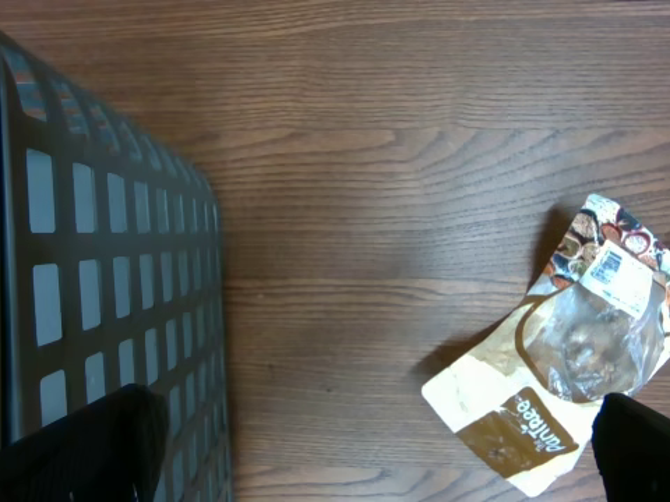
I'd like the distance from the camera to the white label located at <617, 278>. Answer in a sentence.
The white label located at <617, 278> sits about 32.1 cm away.

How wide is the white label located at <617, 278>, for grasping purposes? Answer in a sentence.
I'd put it at 4.8 cm.

